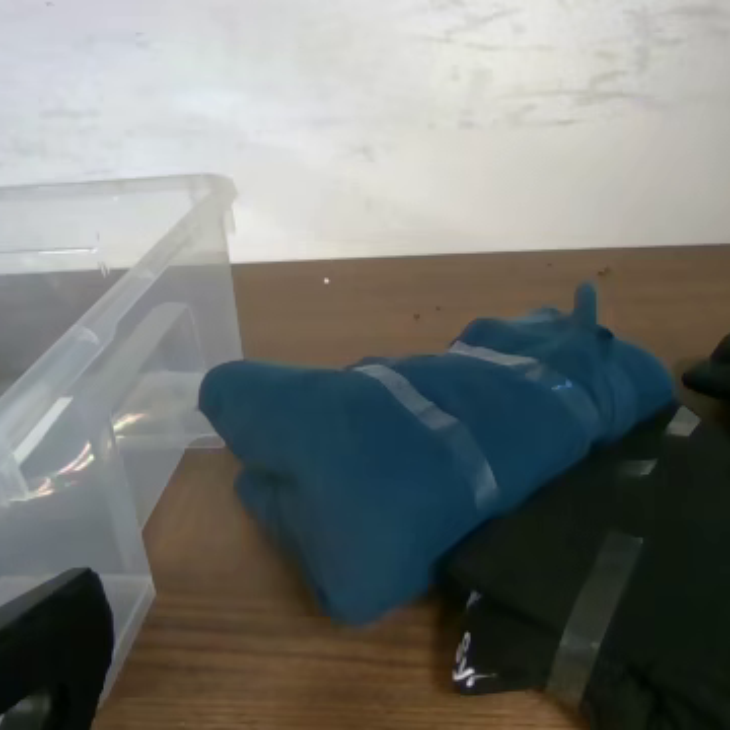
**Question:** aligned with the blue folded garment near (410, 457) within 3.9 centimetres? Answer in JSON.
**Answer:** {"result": false}

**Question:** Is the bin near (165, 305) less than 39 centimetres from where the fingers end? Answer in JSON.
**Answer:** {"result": true}

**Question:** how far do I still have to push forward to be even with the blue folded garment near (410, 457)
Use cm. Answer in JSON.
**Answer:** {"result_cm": 15.0}

